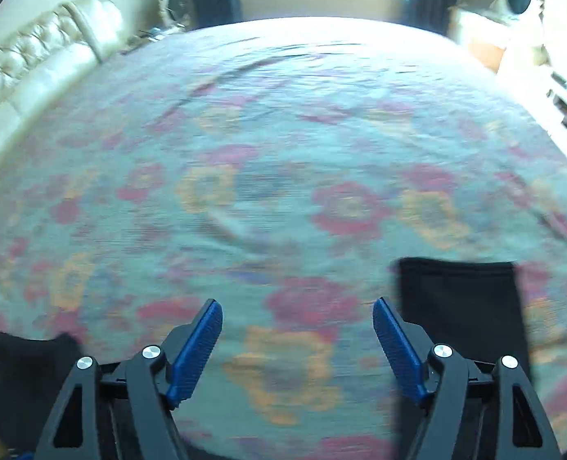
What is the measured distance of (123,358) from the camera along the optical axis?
0.478 feet

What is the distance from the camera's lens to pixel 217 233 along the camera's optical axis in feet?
0.656

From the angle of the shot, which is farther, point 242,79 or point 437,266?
point 242,79

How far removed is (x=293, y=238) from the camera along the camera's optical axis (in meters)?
0.190

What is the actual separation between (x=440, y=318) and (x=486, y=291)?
5.3 centimetres

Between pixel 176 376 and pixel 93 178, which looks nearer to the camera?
pixel 176 376

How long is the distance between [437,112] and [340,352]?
0.329 meters

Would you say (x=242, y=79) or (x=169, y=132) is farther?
(x=242, y=79)

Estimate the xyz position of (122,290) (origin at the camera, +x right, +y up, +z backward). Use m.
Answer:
(-0.140, -0.051, -0.179)

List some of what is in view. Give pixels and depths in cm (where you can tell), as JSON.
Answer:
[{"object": "cream tufted headboard", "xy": [31, 74]}, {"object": "black leg", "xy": [461, 299], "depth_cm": 15.3}, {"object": "bedspread", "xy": [277, 168], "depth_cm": 23.5}]

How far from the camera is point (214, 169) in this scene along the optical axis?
0.803ft

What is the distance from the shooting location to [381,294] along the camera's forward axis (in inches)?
6.21

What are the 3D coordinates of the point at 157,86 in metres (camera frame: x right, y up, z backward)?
(-0.280, 0.314, -0.434)

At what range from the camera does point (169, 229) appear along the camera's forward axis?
208 millimetres

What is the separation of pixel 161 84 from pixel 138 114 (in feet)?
0.417

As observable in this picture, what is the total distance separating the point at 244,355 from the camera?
14.5 centimetres

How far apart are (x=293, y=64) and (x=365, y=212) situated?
0.357 metres

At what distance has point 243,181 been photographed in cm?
22.9
